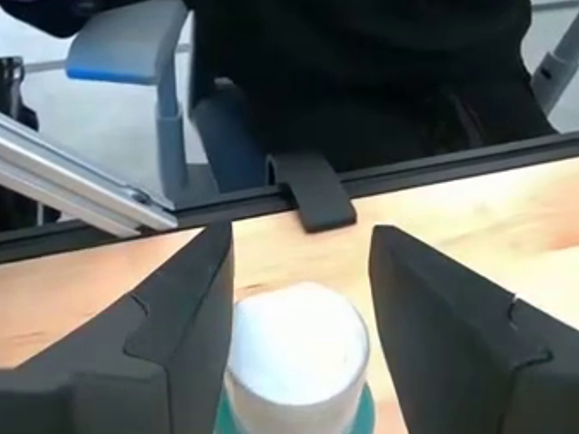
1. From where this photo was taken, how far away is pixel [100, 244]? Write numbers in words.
ten inches
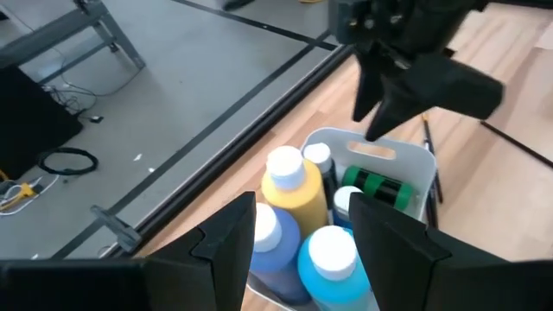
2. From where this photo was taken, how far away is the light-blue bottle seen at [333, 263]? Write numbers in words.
seven inches
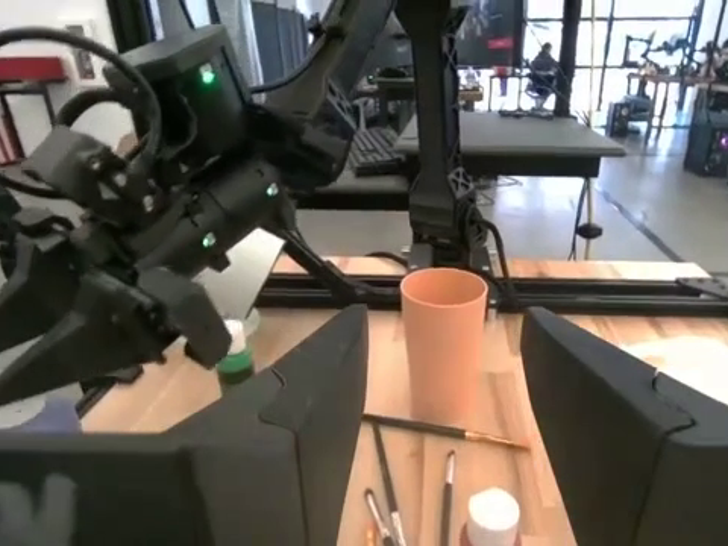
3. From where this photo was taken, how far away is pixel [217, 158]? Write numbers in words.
thirteen inches
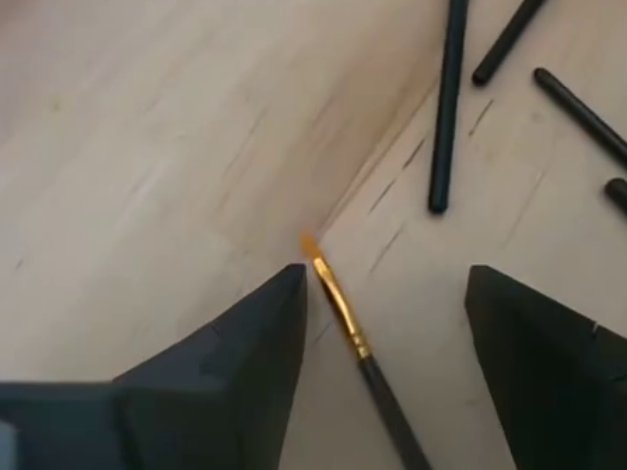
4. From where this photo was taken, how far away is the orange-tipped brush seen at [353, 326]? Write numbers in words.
four inches
